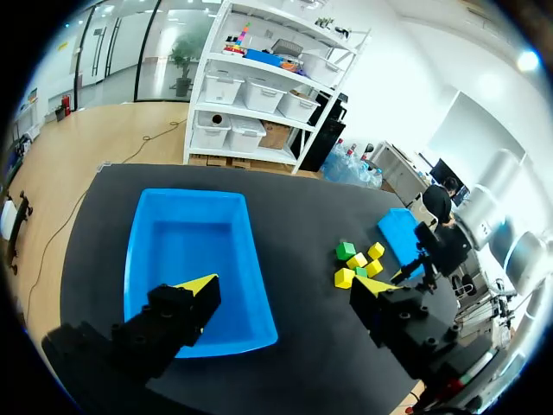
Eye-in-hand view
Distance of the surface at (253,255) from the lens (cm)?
23.0
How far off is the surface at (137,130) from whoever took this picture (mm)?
1349
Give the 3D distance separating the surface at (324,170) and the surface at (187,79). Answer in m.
2.421
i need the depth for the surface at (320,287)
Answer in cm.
31.6
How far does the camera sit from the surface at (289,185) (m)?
0.485
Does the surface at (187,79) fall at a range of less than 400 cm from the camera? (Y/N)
Y.
